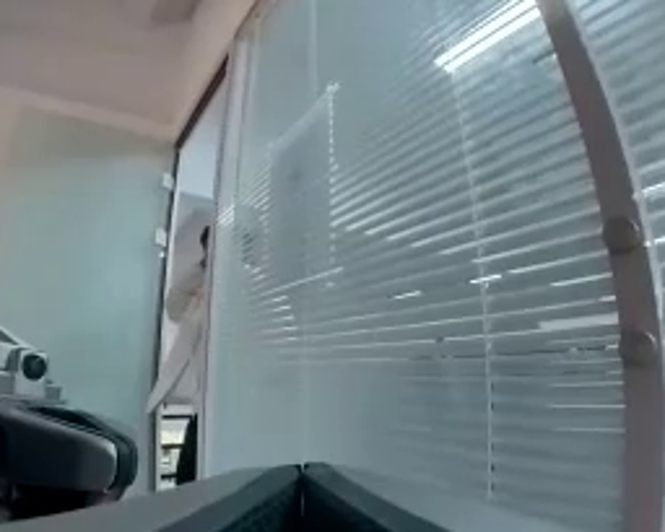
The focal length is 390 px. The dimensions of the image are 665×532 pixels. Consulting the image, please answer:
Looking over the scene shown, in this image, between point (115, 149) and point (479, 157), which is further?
point (115, 149)

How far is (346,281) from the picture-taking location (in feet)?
2.287

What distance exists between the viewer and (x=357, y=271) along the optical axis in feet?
2.229

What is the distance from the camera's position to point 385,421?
56.3 centimetres

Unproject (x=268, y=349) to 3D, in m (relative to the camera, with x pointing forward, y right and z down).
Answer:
(0.884, -0.146, 0.192)

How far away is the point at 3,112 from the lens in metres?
1.731

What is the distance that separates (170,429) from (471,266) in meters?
1.910

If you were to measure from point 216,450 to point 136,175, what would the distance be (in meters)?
1.706

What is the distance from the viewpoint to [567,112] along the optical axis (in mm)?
394

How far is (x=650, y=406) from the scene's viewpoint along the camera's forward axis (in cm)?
27.6

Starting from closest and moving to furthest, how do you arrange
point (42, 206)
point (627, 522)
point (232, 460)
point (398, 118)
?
point (627, 522), point (398, 118), point (232, 460), point (42, 206)

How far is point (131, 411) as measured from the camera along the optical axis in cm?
178.2

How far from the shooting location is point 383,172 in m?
0.666

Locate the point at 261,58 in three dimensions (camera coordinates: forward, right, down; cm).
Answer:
(126.1, -24.1, -72.3)

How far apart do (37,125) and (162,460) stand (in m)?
1.986

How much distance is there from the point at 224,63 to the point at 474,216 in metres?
1.560

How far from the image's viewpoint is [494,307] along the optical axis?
1.489ft

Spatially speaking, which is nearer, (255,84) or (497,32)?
(497,32)

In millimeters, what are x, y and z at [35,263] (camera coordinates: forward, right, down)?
(1686, -1502, -18)

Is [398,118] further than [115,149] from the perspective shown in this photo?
No

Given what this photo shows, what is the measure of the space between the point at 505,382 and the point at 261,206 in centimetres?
79.0

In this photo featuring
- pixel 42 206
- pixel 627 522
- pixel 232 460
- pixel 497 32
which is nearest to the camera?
pixel 627 522

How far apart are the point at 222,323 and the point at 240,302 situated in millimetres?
127
